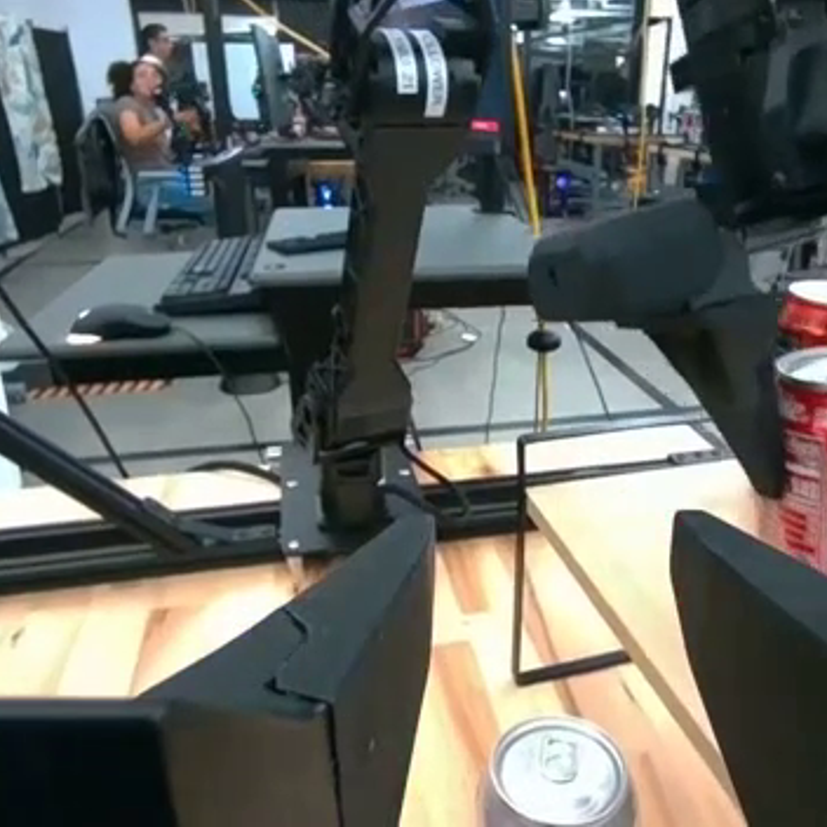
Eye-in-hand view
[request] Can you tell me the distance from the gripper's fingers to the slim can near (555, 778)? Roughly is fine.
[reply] Roughly 23 cm.
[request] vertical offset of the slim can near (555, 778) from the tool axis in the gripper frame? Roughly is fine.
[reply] 18 cm down.
